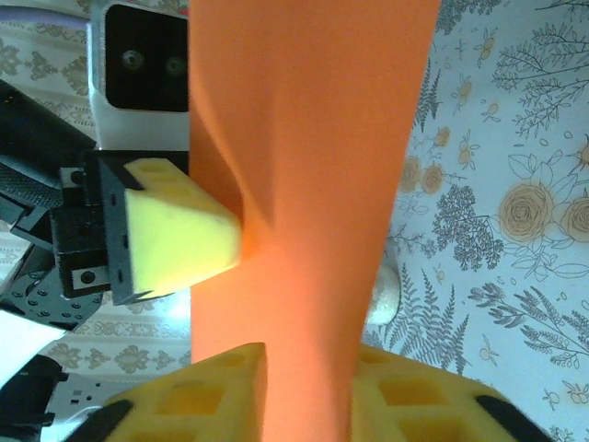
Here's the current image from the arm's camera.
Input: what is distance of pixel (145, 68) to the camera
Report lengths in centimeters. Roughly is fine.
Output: Its depth is about 16 centimeters.
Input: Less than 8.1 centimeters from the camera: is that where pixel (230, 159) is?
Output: no
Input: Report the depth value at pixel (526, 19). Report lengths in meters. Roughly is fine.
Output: 0.26 meters, roughly.
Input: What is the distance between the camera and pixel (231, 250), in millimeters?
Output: Around 109 millimeters.
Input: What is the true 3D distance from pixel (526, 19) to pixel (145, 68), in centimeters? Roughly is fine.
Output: I'd say 27 centimeters.
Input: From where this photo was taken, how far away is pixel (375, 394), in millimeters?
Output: Roughly 65 millimeters from the viewpoint.
